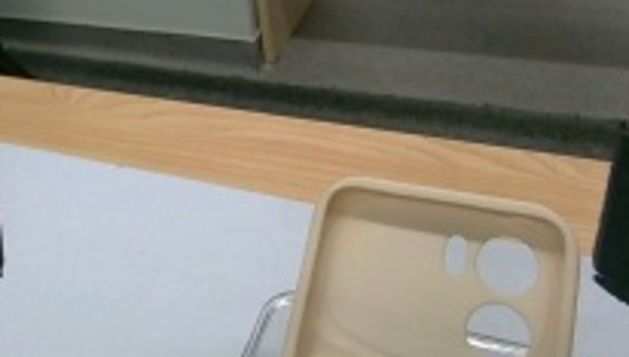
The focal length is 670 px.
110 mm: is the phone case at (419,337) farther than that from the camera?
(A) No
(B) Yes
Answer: (B) Yes
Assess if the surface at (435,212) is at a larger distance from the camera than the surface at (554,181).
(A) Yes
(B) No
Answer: (B) No
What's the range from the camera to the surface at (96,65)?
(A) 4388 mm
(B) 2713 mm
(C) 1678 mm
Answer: (C) 1678 mm
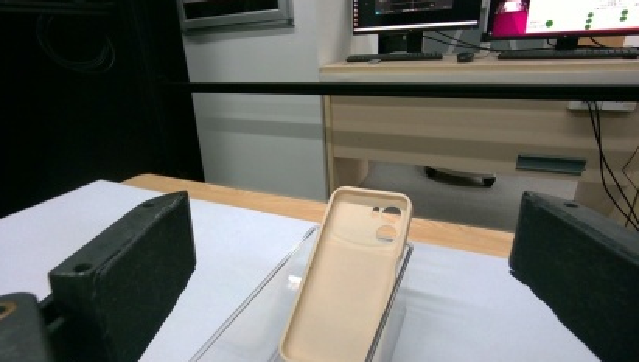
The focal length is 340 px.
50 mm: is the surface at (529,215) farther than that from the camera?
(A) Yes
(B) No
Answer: (A) Yes
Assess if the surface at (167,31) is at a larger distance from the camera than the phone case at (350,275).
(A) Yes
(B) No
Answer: (A) Yes
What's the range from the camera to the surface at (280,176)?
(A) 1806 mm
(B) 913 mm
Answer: (A) 1806 mm
